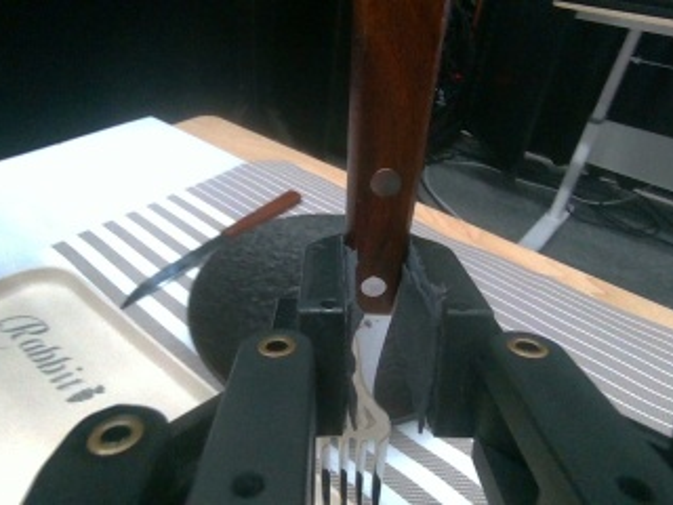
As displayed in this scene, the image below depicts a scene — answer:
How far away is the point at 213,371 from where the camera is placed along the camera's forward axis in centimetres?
26.5

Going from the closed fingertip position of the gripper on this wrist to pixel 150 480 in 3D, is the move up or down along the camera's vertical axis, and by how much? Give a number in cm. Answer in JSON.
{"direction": "down", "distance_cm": 1.7}

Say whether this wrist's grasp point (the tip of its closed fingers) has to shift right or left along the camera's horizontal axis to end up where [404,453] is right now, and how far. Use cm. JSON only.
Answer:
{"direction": "right", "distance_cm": 3.2}

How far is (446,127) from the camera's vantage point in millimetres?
1978

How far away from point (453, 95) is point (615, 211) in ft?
2.552

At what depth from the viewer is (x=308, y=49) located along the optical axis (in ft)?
4.888

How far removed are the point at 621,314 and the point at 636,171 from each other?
4.412 ft

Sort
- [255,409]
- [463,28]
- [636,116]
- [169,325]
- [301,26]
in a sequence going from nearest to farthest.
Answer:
[255,409]
[169,325]
[301,26]
[636,116]
[463,28]

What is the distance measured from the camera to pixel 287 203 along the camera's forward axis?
1.464 ft

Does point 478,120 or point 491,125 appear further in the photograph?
point 478,120

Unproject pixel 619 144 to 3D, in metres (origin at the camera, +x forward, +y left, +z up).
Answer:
(1.463, -0.901, 0.346)

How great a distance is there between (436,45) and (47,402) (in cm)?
29.3

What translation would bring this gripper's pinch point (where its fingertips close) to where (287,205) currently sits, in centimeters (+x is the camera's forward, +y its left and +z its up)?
(33.2, 5.5, 5.5)

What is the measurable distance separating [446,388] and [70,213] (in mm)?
438

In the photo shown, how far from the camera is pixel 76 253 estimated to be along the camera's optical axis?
37.3 centimetres

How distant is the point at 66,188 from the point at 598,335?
1.637 feet

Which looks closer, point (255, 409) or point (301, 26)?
point (255, 409)

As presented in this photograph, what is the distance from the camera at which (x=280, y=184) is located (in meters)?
0.492

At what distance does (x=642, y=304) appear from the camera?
1.359 feet

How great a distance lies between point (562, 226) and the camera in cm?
165.1

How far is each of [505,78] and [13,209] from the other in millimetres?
1666

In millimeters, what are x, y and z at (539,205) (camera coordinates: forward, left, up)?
(1767, -780, 182)

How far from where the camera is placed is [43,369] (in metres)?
0.279

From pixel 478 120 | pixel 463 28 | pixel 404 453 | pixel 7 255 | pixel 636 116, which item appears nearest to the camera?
pixel 404 453

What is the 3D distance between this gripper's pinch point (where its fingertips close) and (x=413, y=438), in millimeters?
189

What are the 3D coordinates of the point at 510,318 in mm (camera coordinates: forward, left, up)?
(357, -135, -52)
